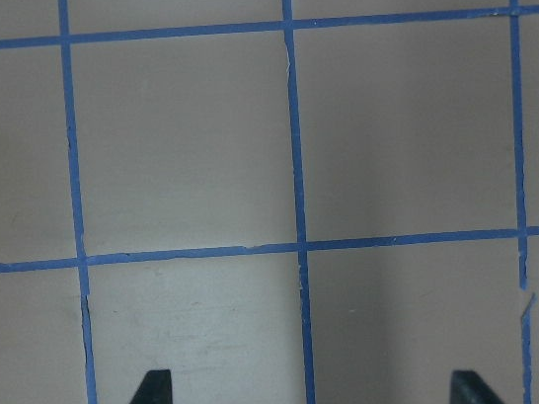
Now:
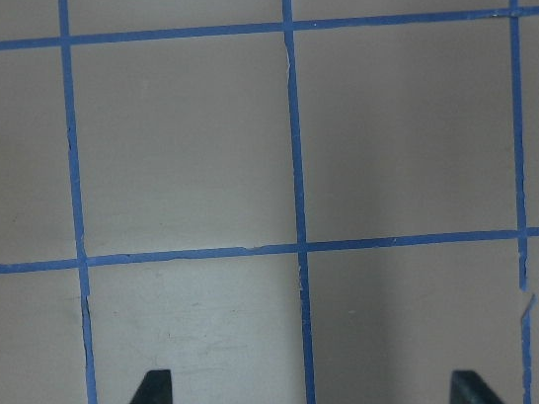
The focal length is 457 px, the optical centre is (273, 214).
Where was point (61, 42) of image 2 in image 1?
[61, 41]
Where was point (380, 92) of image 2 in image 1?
[380, 91]
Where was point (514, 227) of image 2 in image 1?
[514, 226]
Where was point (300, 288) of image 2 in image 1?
[300, 288]
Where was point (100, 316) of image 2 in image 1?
[99, 315]
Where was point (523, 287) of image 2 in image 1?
[523, 286]
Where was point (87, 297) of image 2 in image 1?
[87, 296]
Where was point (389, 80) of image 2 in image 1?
[389, 79]
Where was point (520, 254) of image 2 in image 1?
[520, 253]
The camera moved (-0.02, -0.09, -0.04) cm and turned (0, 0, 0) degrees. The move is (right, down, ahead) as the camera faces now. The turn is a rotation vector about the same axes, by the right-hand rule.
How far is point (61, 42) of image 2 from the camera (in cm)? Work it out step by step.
Same point in image 1: (61, 41)
Lens distortion: small
With the camera's turn undone = (61, 41) rotated by (0, 0, 0) degrees = (61, 41)
Shift in y = 41 - 42 = -1 px, too small to triangulate
Estimated depth ≈ 49.4 cm
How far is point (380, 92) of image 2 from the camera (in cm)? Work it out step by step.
Same point in image 1: (380, 91)
Lens distortion: small
With the camera's turn undone = (380, 91) rotated by (0, 0, 0) degrees = (380, 91)
Shift in y = 91 - 92 = -1 px, too small to triangulate
Estimated depth ≈ 49.6 cm
